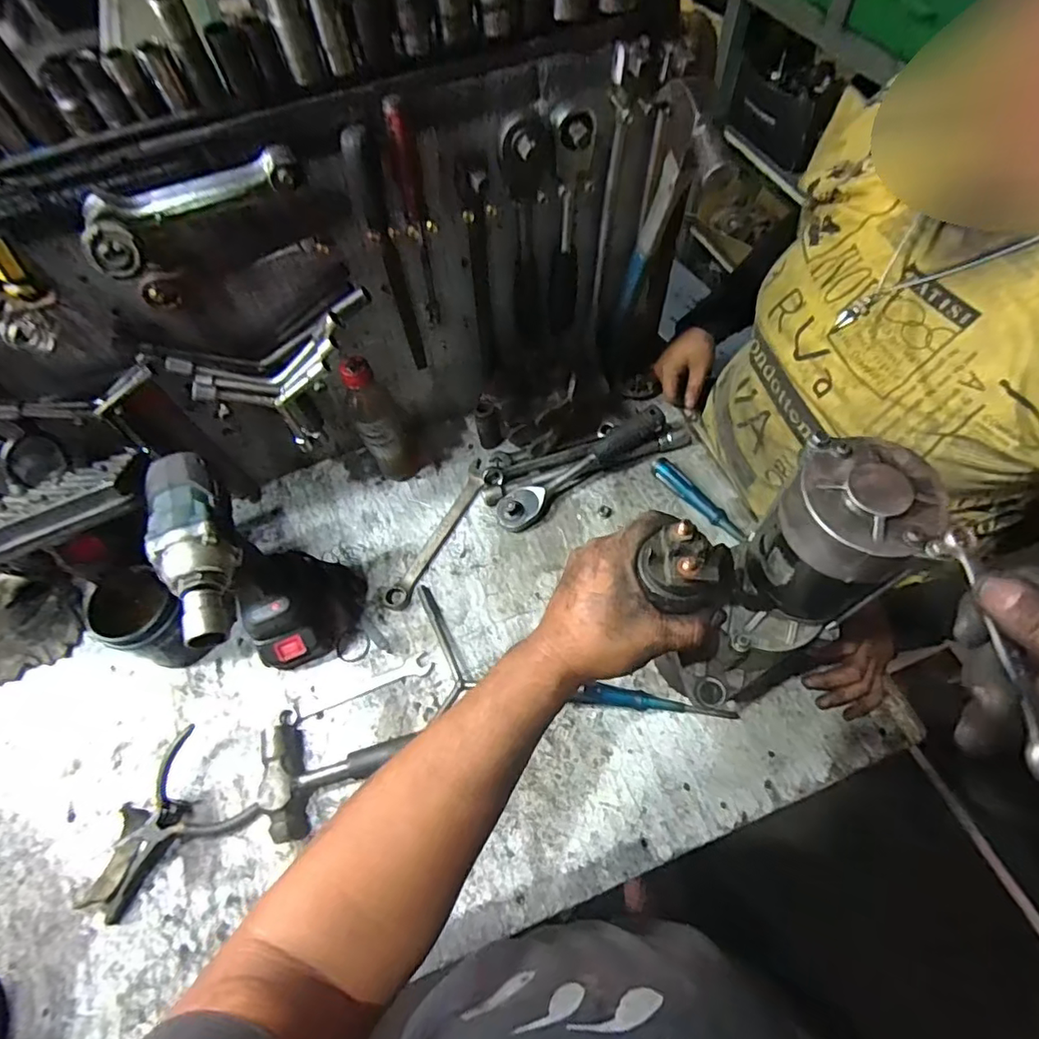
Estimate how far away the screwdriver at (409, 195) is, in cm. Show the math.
Edges: (394, 94), (435, 324)
Real size across the line of sight ≈ 22.0 cm
Size in the image = √((435 − 394)² + (324 − 94)²) = 234 px
Focal length ≈ 570 px
Distance from the camera = focal length × real size ÷ size in the image = 570 × 22.0 ÷ 234 = 53.6 cm
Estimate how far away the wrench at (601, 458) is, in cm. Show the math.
Edges: (497, 521), (662, 412)
Real size across the line of sight ≈ 25.1 cm
Size in the image = √((662 − 497)² + (521 − 412)²) = 198 px
Distance from the camera = focal length × real size ÷ size in the image = 570 × 25.1 ÷ 198 = 72.3 cm
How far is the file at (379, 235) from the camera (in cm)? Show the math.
Edges: (359, 123), (416, 369)
Real size across the line of sight ≈ 24.6 cm
Size in the image = √((416 − 359)² + (369 − 123)²) = 253 px
Distance from the camera = focal length × real size ÷ size in the image = 570 × 24.6 ÷ 253 = 55.4 cm
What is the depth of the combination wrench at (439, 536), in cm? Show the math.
Edges: (484, 473), (388, 609)
Real size across the line of sight ≈ 20.9 cm
Size in the image = √((484 − 388)² + (609 − 473)²) = 166 px
Distance from the camera = focal length × real size ÷ size in the image = 570 × 20.9 ÷ 166 = 71.8 cm
